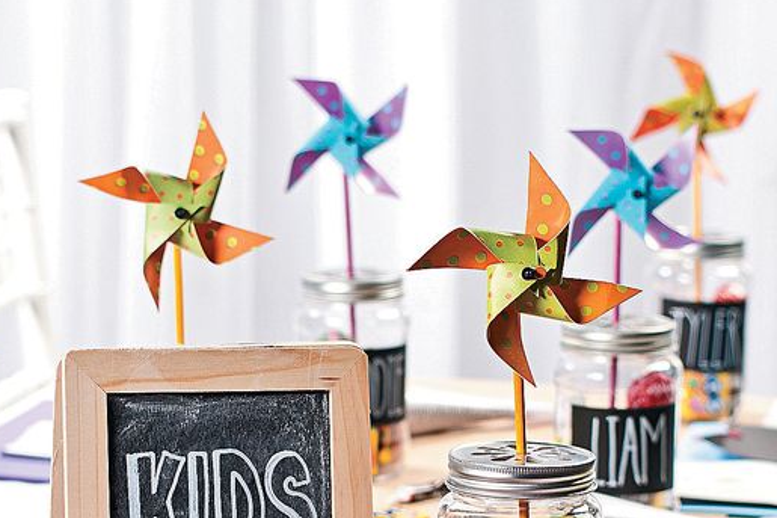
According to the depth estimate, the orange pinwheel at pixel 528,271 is 115.9 cm from the camera.
